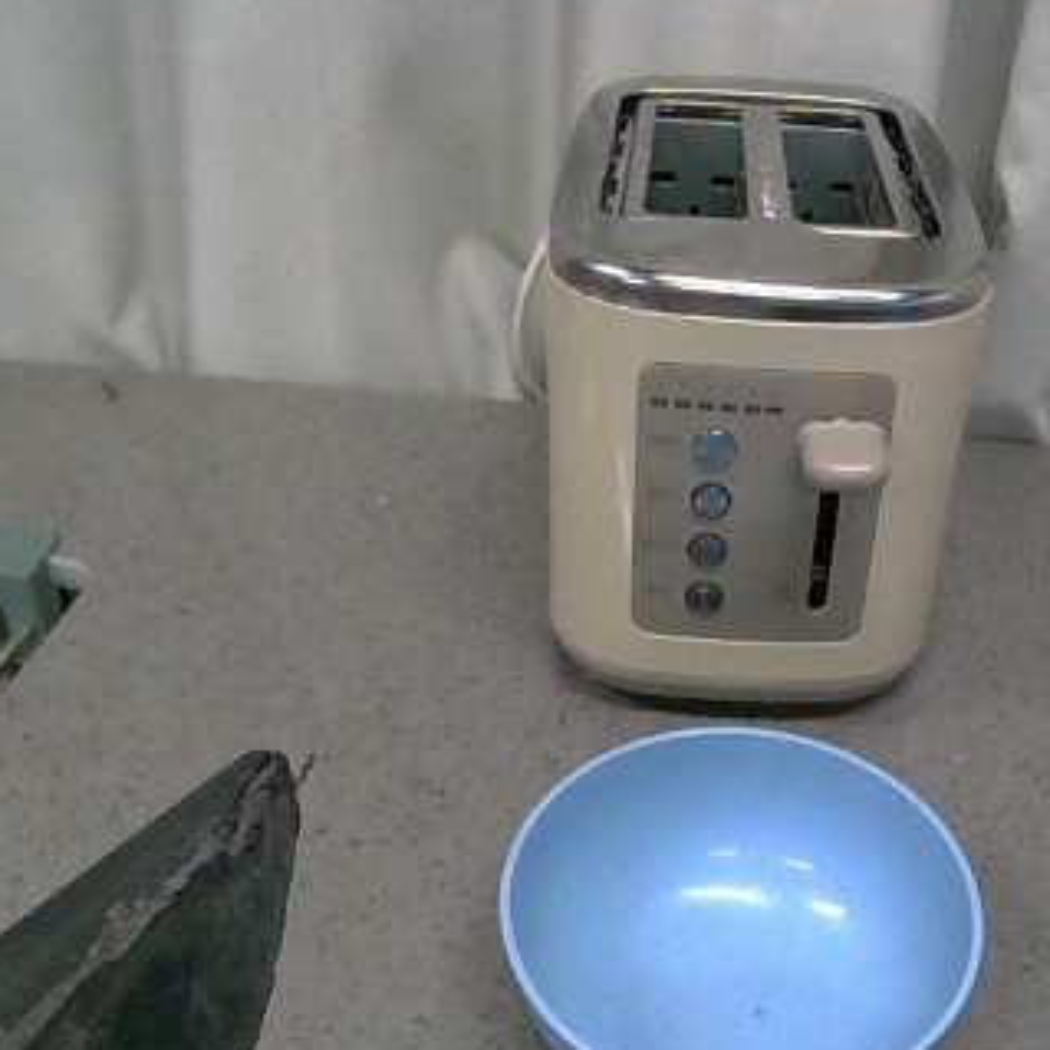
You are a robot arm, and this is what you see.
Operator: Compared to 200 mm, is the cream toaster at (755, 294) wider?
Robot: No.
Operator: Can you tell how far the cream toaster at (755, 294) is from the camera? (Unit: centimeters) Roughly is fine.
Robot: Approximately 42 cm.
